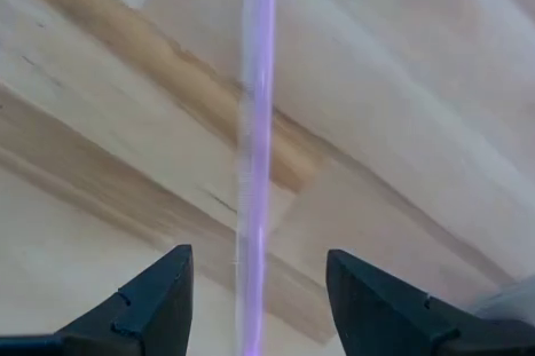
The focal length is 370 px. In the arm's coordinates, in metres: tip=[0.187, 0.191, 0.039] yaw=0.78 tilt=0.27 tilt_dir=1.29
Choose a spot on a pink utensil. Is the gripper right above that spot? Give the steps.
Pink utensil: pixel (256, 206)
Going straight down, the gripper lands at: (238, 231)
Gap right in the image ≈ 0.006 m
Gap up in the image ≈ 0.009 m
Image right, in the arm's axes = (cos(yaw), sin(yaw)) = (cos(0.78), sin(0.78)) = (0.711, 0.703)
Image up, in the arm's axes = (-sin(yaw), cos(yaw)) = (-0.703, 0.711)
Move = gap right × image right + gap up × image up = 0.006 × (0.711, 0.703) + 0.009 × (-0.703, 0.711) = (-0.002, 0.011) m
New position = tip + move = (0.187, 0.191) + (-0.002, 0.011) = (0.185, 0.202) m
Length of the move = √((-0.002)² + 0.011²) = 0.011 m
Lined up (within 0.02 m)? 0.011 < 0.02, so yes
